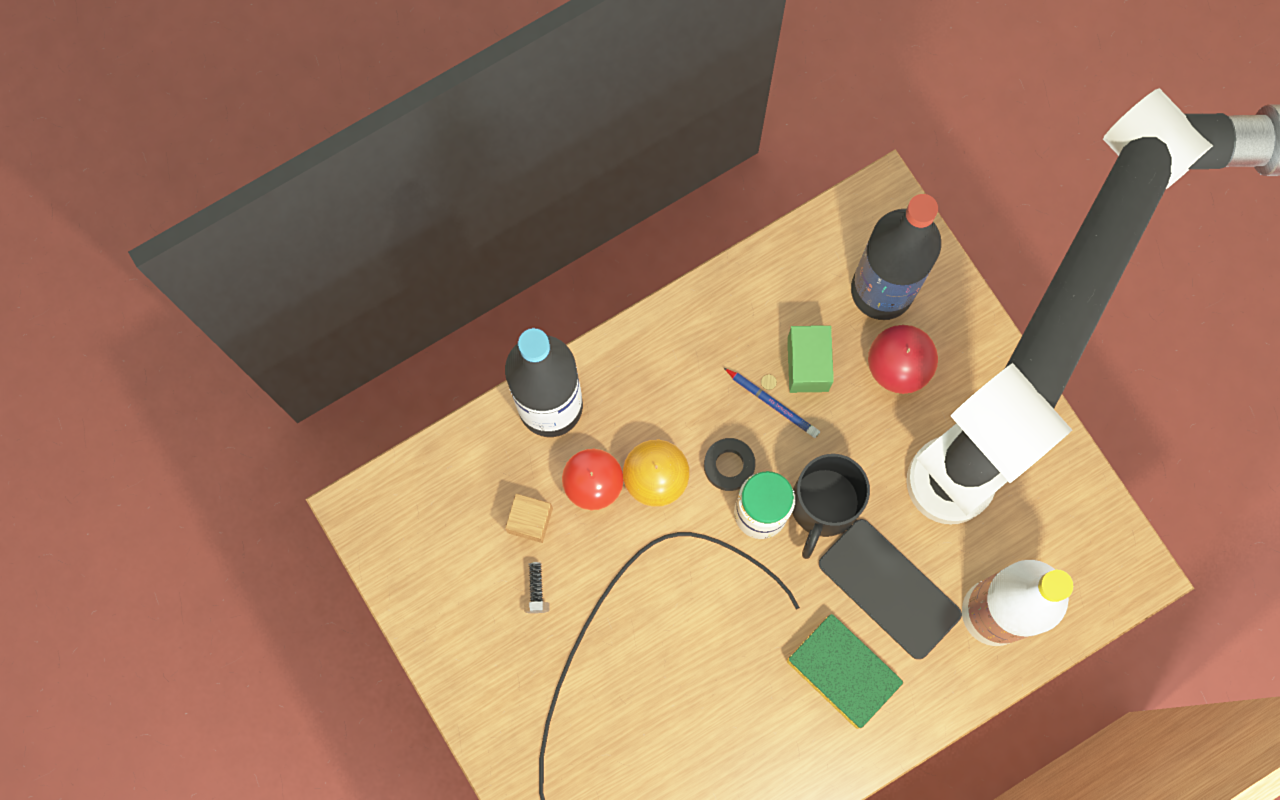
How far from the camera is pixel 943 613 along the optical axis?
75.87 inches

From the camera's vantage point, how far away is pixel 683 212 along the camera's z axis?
8.776ft

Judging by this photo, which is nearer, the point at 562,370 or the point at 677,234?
the point at 562,370

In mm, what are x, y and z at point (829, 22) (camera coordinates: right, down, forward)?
(305, -607, 2740)

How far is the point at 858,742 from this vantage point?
1.906 metres

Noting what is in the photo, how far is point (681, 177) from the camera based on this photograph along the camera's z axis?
258.2 centimetres

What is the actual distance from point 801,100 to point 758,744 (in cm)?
118.7

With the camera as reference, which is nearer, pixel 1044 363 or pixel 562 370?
pixel 1044 363

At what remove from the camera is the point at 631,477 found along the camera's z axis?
1910 mm

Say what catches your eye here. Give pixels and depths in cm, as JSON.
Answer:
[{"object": "bolt", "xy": [536, 591], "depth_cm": 192.6}, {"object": "bottle", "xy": [897, 259], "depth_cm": 180.7}]

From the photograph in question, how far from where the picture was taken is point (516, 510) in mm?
1920

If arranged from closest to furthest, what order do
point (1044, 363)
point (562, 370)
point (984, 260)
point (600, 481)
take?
1. point (1044, 363)
2. point (562, 370)
3. point (600, 481)
4. point (984, 260)

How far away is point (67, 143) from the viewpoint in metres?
2.703

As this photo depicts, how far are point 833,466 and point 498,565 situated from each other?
398 mm

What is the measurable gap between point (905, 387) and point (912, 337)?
5.7 cm

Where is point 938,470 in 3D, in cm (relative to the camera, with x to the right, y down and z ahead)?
(32.1, 7.6, 183.4)

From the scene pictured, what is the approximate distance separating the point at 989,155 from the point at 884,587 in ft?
3.297

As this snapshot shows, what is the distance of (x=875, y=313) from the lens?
198.5 centimetres
